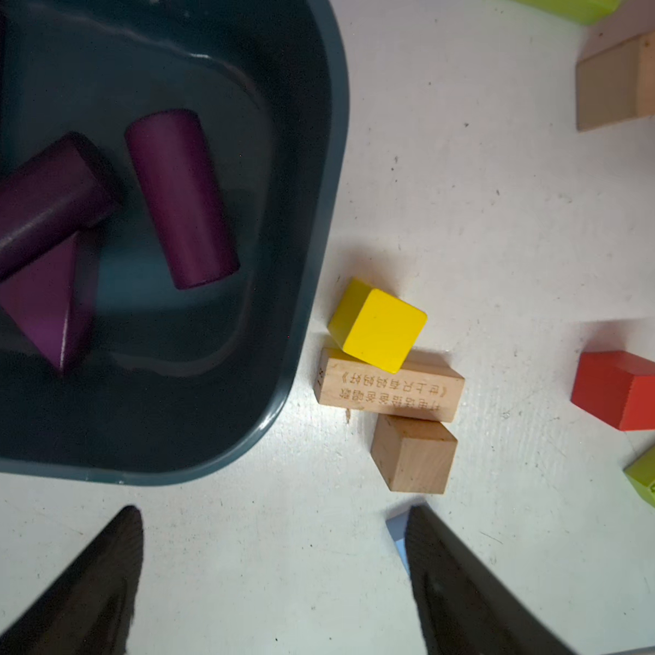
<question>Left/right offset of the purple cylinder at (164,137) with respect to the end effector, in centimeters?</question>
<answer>4.0 left</answer>
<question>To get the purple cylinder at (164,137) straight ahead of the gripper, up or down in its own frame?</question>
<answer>up</answer>
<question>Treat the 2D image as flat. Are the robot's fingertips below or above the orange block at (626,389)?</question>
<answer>below</answer>
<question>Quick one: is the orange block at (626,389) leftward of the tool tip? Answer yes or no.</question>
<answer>no</answer>
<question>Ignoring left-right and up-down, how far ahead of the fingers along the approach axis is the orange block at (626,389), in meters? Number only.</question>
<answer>0.088</answer>
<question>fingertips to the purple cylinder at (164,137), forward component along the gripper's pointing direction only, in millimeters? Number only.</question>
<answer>87</answer>
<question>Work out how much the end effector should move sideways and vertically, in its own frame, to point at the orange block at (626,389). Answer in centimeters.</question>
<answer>17.8 right / 2.4 down</answer>
